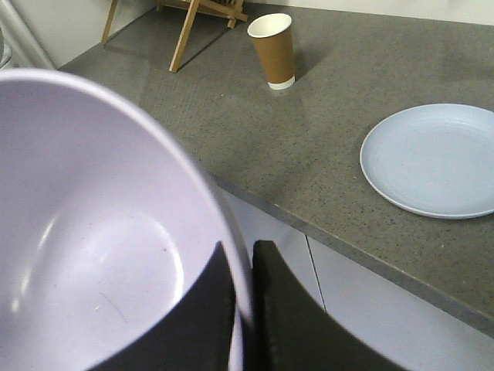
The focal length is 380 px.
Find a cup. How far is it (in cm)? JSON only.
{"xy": [274, 50], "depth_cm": 74.3}
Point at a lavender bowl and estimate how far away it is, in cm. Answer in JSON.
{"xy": [100, 231], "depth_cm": 16.3}
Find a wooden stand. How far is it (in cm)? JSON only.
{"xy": [187, 25], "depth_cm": 97.7}
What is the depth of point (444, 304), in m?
0.45
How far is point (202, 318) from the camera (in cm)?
7.4
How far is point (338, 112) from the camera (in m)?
0.71
